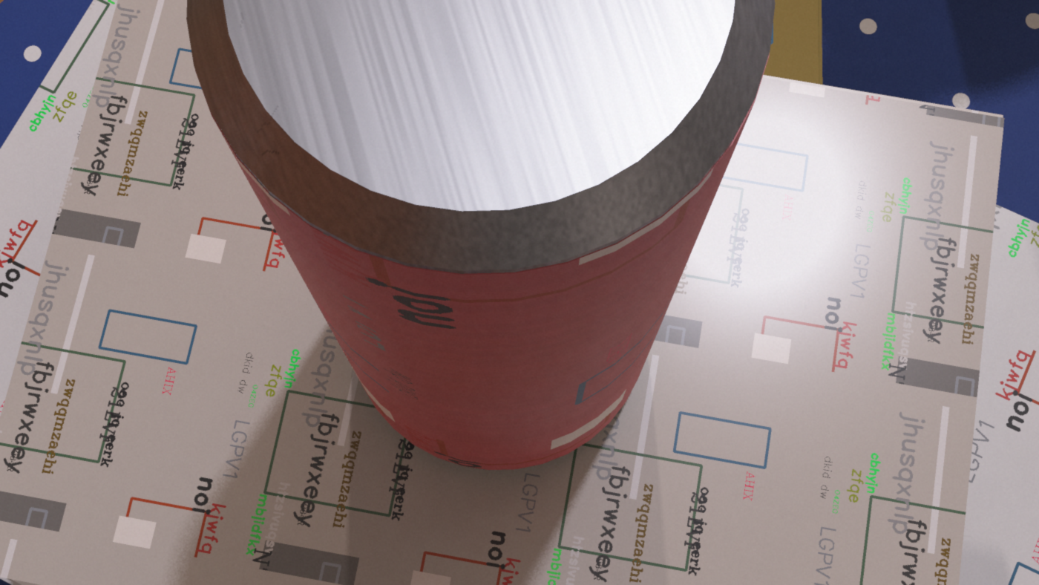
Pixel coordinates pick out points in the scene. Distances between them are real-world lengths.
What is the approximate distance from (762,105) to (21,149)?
0.546 feet

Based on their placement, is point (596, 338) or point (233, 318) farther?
point (233, 318)

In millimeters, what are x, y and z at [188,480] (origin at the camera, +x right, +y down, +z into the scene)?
(-58, 33, 243)

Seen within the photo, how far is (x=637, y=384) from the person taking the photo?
0.813 feet

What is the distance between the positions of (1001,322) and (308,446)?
6.11 inches

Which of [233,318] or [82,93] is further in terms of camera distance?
[82,93]

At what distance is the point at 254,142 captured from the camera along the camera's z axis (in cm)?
11.9

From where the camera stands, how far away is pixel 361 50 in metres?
0.119

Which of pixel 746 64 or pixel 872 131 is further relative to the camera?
pixel 872 131

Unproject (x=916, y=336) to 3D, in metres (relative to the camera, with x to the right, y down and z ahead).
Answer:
(0.072, 0.008, 0.250)

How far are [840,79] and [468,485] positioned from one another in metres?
0.151

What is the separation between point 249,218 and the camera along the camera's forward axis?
0.256 m

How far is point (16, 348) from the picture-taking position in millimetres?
301

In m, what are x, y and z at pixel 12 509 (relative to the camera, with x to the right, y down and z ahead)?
(-0.088, 0.038, 0.242)

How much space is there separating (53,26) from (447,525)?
0.174 m

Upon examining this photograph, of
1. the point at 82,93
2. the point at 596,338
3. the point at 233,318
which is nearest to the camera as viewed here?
the point at 596,338

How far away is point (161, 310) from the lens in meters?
0.251

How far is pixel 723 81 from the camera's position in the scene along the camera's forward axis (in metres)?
0.119

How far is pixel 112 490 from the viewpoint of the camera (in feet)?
0.797

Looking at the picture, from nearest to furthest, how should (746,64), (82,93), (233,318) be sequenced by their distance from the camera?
(746,64) → (233,318) → (82,93)

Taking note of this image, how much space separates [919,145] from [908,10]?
9.1 cm

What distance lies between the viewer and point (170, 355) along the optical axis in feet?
0.817

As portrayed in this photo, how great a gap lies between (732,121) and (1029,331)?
0.673 feet
